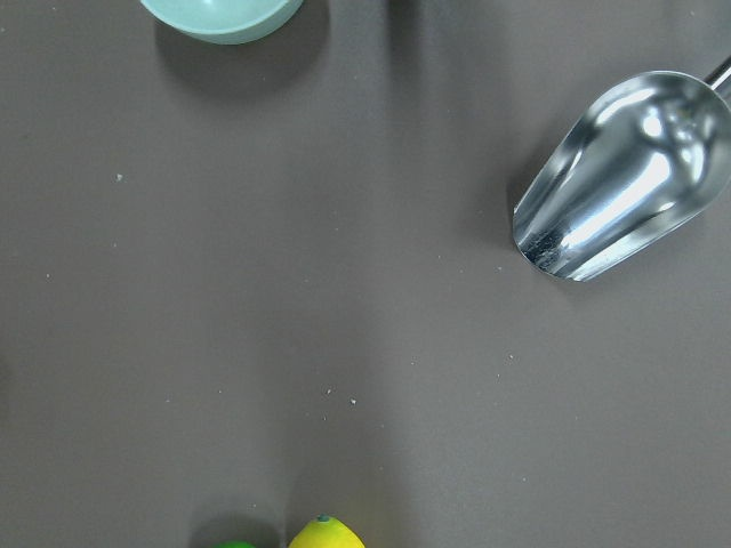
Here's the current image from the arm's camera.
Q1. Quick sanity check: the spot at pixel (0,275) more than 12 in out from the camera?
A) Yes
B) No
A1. A) Yes

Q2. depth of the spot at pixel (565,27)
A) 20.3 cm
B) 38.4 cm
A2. B) 38.4 cm

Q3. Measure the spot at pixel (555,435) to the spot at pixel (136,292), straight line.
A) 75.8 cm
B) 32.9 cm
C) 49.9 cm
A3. B) 32.9 cm

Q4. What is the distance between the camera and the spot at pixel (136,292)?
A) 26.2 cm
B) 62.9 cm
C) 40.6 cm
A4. C) 40.6 cm

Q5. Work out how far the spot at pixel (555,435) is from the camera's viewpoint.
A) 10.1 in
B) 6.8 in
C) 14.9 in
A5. C) 14.9 in

